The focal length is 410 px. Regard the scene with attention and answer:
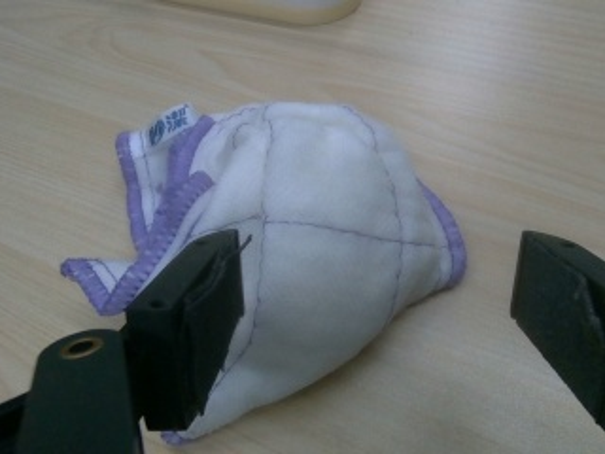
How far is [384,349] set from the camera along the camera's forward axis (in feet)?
0.476

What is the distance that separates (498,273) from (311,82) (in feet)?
0.473

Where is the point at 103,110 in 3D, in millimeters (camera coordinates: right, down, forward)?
(-111, -65, 240)

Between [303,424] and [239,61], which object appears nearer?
[303,424]

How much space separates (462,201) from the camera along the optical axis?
0.174 m

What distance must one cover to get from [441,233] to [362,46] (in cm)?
14.5

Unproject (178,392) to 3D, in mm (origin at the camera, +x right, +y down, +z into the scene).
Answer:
(-20, 27, 69)

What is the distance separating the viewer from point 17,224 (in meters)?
0.201

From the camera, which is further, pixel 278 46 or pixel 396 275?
pixel 278 46

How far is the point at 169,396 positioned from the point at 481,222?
141mm

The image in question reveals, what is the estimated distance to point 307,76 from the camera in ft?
0.767

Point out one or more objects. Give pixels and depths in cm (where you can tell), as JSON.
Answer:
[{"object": "label", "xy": [169, 122], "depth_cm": 18.4}, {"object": "cloth", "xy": [305, 235], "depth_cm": 12.1}, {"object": "purple stitched hem", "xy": [161, 214]}]

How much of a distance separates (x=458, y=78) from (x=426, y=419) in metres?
0.174

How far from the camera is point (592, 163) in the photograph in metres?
0.175

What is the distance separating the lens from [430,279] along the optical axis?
144 mm

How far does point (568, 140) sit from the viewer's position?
184mm

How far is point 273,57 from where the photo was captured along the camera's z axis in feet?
0.811

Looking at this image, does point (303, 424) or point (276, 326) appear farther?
point (303, 424)
